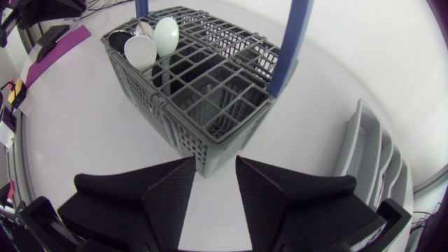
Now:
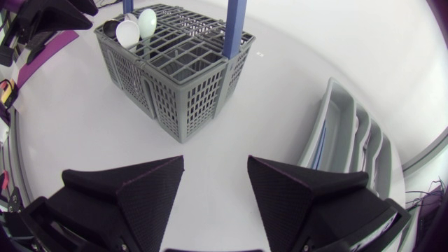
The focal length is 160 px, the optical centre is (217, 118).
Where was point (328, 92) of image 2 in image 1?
[358, 117]
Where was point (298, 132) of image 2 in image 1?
[325, 161]
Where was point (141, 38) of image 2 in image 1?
[159, 57]
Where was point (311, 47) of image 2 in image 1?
[337, 58]
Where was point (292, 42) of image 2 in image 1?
[318, 52]
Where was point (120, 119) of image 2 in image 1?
[135, 142]
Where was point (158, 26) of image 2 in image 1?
[181, 39]
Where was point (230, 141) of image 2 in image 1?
hidden
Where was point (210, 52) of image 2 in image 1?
[252, 87]
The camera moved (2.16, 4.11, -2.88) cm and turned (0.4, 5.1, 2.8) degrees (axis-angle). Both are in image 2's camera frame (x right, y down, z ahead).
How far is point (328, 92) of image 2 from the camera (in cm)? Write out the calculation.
In image 1: (358, 117)
Lens distortion: too large to triangulate
Depth ≈ 27.1 cm
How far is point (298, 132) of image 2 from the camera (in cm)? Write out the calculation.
In image 1: (325, 161)
Lens distortion: too large to triangulate
Depth ≈ 26.9 cm
